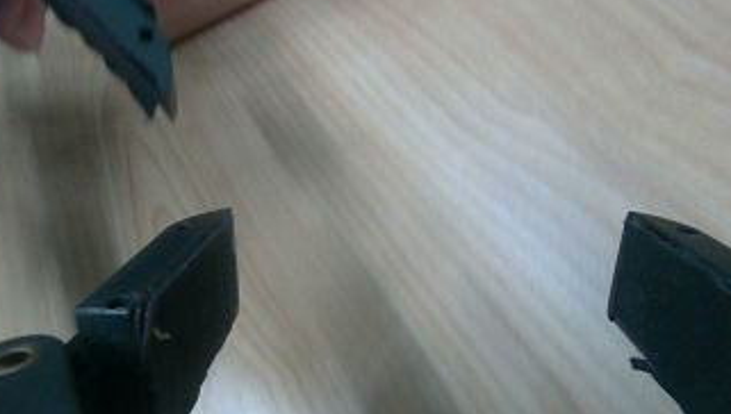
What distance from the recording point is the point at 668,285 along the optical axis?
79mm

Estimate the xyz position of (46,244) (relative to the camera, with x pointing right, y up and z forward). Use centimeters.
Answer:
(-12.0, -1.4, 18.7)

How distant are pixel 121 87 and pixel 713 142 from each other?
23.7 cm

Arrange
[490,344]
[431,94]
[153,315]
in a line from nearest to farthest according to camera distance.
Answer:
1. [153,315]
2. [490,344]
3. [431,94]

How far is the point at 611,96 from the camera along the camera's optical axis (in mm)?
172

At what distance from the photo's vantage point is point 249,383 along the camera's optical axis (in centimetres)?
14.2

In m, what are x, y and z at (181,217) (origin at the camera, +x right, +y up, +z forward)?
(-0.067, -0.004, 0.181)

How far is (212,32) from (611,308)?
21.5cm

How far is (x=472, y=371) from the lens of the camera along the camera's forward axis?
131 millimetres

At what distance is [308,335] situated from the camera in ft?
0.480

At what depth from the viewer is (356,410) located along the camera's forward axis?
0.132 meters

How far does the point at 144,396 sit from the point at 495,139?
0.138m

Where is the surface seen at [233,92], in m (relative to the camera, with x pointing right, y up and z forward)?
(-0.056, 0.049, 0.213)

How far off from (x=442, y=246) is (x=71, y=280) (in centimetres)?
13.0

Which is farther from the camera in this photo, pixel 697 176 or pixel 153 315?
pixel 697 176

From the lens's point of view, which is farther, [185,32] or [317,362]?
[185,32]

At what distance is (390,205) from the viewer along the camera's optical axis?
16.5cm

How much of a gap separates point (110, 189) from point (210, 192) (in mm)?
44

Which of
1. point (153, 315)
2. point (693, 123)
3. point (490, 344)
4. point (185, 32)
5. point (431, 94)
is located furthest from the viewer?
point (185, 32)

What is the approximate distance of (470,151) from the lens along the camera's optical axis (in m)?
0.171

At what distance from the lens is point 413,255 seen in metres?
0.153

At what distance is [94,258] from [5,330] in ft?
0.119
